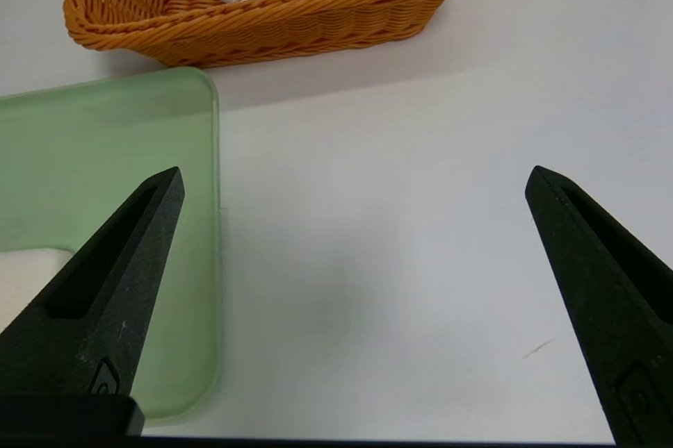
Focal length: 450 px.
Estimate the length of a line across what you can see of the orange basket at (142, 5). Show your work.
Actual size ≈ 26.4 cm
Opposite edges: (64, 7), (437, 7)
Size in pixels = 437 − 64 = 373 px
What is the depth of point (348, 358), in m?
0.285
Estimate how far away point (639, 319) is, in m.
0.073
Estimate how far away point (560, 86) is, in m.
0.339
